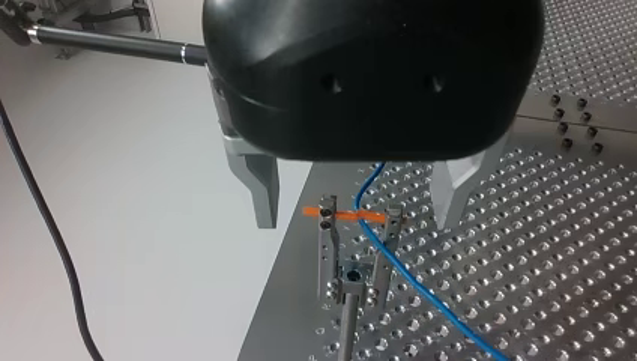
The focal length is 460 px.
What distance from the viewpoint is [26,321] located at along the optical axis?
108.0 cm

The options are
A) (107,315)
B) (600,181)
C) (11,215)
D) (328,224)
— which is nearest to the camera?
(328,224)

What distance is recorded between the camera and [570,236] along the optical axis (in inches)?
15.33

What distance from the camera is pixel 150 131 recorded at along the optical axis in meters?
1.66

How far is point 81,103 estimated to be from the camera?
176.9 centimetres

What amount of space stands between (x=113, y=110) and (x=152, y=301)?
91.5cm

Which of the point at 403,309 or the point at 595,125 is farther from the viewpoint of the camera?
the point at 595,125

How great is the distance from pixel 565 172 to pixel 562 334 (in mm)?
191

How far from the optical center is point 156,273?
120.6 cm

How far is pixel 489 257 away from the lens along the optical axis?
0.37 meters

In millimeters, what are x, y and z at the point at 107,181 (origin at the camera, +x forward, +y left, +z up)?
(1456, 687, 43)

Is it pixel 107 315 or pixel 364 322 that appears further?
pixel 107 315

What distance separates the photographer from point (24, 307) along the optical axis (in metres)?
1.11

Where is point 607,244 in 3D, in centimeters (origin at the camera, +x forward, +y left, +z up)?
(38.5, -23.8, -4.2)

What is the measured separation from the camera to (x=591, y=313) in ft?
1.10

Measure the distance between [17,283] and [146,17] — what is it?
4.633 feet

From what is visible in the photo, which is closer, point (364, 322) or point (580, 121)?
point (364, 322)

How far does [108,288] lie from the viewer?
1168 mm

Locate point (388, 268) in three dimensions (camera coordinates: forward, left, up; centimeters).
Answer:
(19.5, -2.8, -3.1)

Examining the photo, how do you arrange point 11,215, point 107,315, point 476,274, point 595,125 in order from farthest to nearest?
1. point 11,215
2. point 107,315
3. point 595,125
4. point 476,274

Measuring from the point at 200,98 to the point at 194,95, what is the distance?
0.104 feet

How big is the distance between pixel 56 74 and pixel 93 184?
30.26 inches
